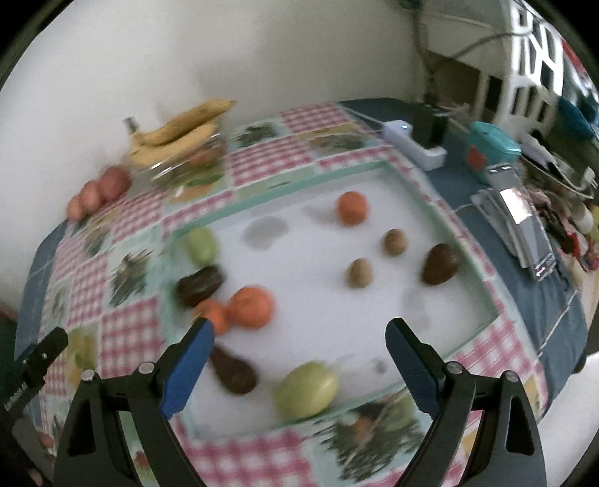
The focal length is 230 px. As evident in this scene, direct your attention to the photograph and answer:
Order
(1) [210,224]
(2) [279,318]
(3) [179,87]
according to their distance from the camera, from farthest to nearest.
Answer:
(3) [179,87] → (1) [210,224] → (2) [279,318]

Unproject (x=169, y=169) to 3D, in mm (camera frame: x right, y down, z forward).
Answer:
(-223, -151, 331)

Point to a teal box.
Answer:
(492, 148)

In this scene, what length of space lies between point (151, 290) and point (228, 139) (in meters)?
0.336

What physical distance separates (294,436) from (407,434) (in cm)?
9.8

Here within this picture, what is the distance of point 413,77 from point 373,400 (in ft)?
2.336

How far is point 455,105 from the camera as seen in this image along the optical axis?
377 mm

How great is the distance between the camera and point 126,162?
42.1 cm

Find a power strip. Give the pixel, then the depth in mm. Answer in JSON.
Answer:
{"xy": [415, 144], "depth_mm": 293}

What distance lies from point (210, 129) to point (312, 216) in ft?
0.839

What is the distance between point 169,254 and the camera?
0.240 meters

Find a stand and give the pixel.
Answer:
(520, 221)

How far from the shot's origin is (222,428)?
15.8 cm

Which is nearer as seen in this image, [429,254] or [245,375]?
[245,375]

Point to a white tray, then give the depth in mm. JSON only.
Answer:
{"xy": [355, 331], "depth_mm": 193}

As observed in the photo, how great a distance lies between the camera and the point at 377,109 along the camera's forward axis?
42.6 cm

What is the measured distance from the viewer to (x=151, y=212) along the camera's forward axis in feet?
1.051

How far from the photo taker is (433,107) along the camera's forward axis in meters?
0.232

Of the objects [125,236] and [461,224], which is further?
[125,236]

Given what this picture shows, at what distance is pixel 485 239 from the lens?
221mm

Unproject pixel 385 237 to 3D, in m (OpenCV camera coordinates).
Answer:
(0.088, -0.020, 0.220)
